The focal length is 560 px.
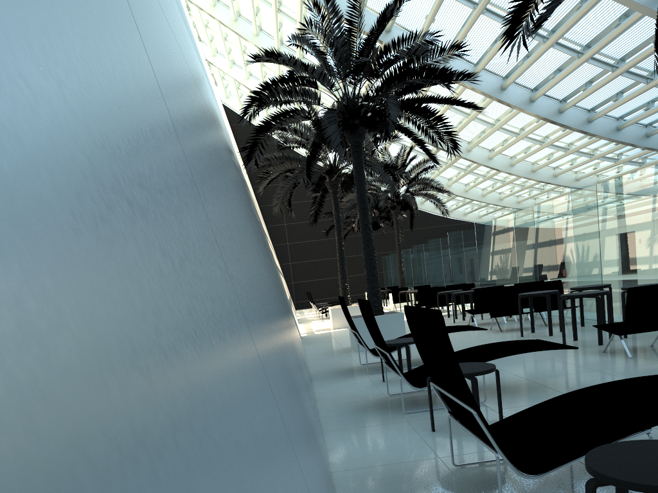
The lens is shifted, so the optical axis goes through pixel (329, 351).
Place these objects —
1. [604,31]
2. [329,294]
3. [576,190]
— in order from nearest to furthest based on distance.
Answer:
[576,190]
[604,31]
[329,294]

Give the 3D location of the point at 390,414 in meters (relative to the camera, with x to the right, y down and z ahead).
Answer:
(0.61, 0.63, 5.56)

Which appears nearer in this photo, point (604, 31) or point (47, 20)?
point (47, 20)

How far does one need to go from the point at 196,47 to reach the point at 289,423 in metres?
12.2

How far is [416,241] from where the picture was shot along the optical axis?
35.8 meters

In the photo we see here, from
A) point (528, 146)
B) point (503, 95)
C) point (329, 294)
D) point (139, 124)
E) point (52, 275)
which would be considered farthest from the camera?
point (329, 294)

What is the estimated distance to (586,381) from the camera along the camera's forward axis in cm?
598

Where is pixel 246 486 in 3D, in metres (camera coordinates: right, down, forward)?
(-0.13, 0.22, 0.91)

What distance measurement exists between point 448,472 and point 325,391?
3526 mm

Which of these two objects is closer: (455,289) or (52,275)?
(52,275)

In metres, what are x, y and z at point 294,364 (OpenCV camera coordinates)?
(-0.27, 0.11, 4.46)

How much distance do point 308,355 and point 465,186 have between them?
2123cm

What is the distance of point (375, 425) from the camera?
5193 mm

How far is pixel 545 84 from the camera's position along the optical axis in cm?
1641

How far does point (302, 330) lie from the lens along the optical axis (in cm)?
1805

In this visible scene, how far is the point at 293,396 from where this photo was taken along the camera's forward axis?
2.97m

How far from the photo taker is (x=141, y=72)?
146cm

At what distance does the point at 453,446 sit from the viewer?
431 centimetres

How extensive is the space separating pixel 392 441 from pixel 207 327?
12.2ft

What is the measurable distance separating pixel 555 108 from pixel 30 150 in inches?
760

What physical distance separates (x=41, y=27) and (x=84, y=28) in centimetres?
30

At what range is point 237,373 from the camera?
1253 mm

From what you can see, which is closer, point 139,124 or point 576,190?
point 139,124
